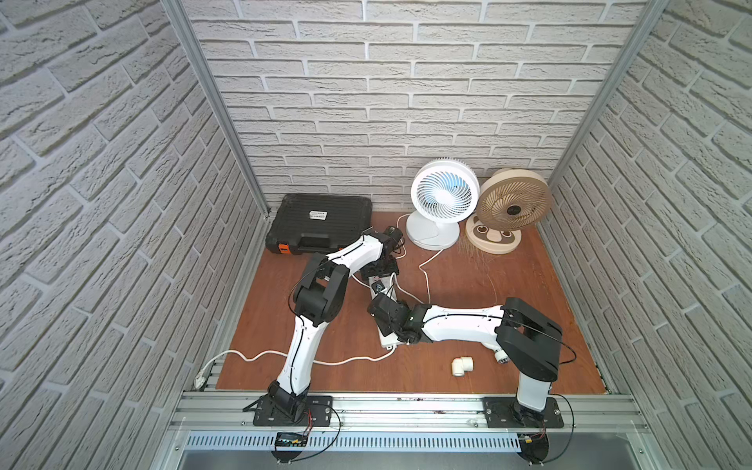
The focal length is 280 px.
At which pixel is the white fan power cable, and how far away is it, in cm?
(425, 261), 105.2 cm
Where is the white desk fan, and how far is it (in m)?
(444, 192), 0.905 m
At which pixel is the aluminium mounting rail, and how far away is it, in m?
(377, 414), 0.777 m
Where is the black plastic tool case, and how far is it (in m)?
(304, 224), 1.088 m
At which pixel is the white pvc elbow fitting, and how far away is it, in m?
(459, 365), 0.809 m
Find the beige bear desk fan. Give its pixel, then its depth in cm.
(512, 202), 92.1 cm
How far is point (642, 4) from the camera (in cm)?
71.5
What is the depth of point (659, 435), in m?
0.712
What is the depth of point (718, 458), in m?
0.581
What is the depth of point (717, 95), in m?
0.573
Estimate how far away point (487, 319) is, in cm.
52.0
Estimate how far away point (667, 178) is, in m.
0.676
